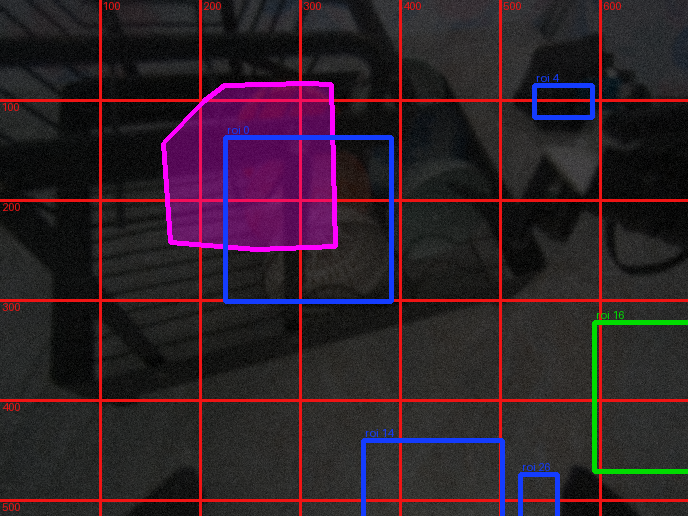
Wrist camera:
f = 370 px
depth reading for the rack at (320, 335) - 338 millimetres
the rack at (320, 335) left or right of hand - Left
